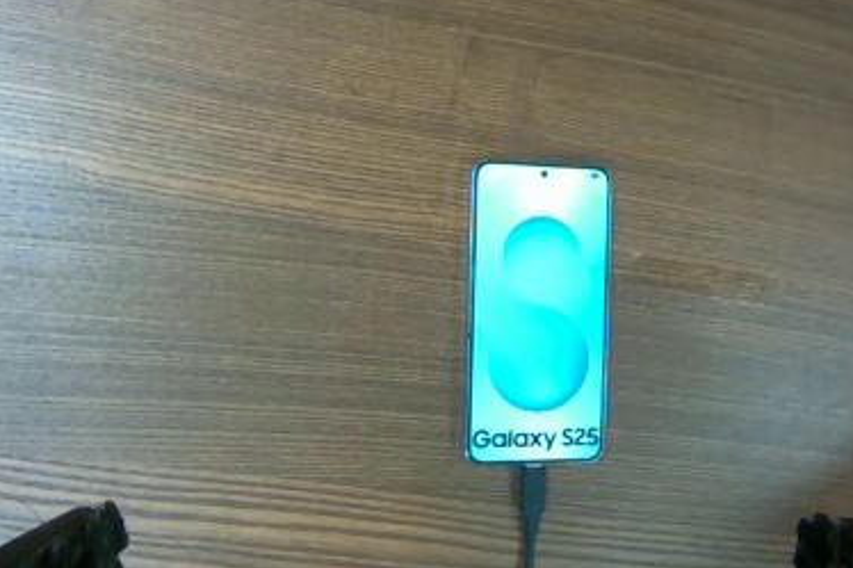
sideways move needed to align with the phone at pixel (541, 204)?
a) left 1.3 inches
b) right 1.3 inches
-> b)
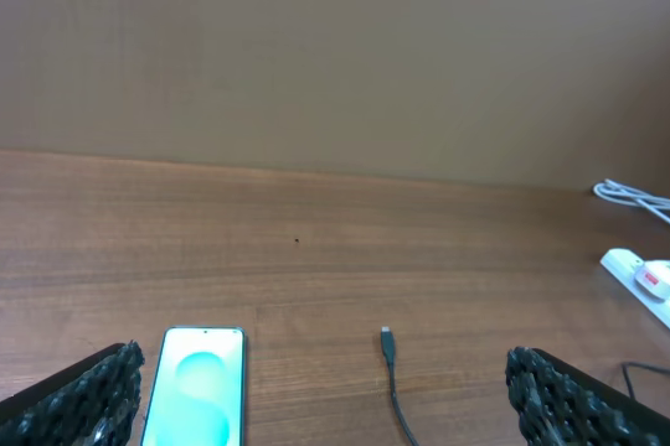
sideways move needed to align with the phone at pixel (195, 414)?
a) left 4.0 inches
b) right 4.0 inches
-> a)
